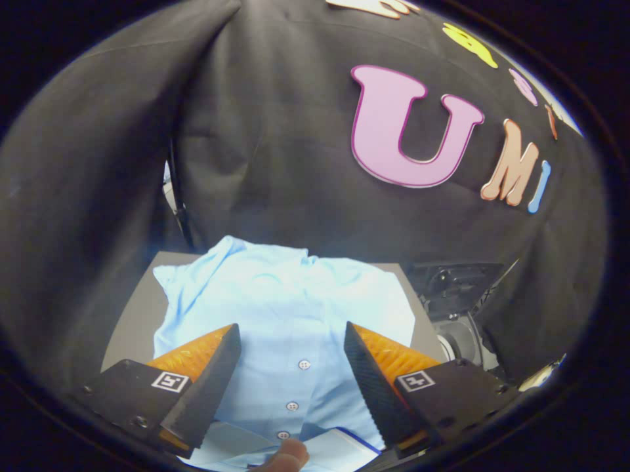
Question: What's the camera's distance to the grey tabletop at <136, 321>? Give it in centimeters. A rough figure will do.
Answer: 16 cm

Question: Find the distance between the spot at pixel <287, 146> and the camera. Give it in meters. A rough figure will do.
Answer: 0.39 m

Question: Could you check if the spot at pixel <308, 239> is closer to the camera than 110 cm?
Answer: yes

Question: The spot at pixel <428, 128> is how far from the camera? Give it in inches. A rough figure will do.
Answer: 14 in

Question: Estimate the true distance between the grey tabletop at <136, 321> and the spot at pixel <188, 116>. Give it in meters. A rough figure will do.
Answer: 0.37 m

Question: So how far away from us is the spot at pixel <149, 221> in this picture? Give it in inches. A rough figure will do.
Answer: 11 in

